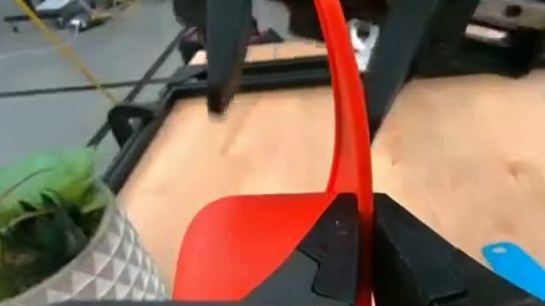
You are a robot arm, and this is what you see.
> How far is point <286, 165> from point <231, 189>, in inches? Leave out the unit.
2.8
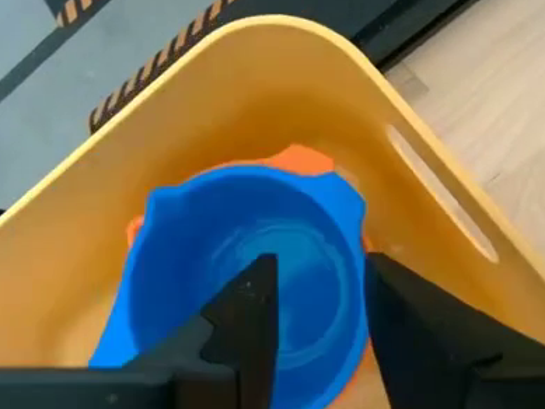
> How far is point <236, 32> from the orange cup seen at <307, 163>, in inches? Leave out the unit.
1.6
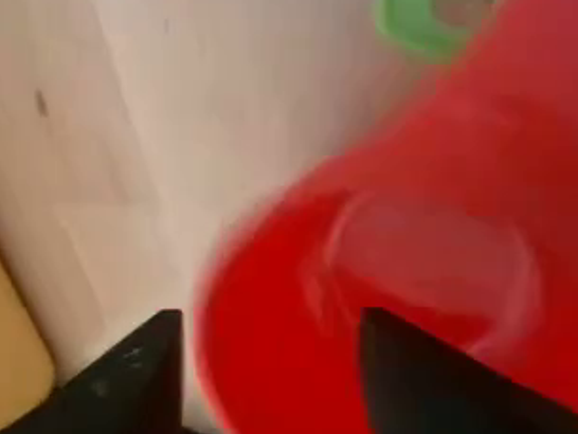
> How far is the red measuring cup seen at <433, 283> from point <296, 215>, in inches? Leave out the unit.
1.3
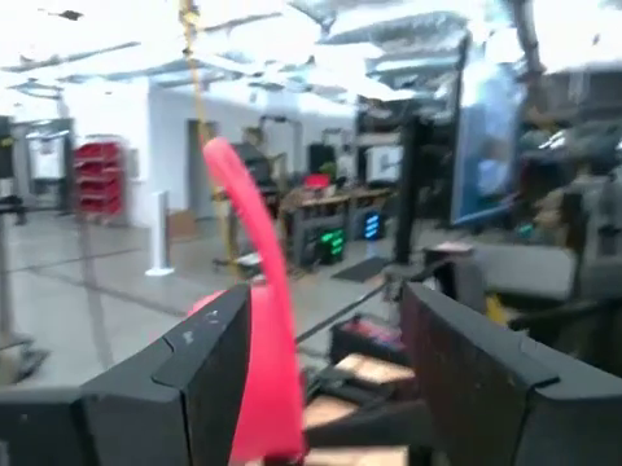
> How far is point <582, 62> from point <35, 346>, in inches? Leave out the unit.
203.8
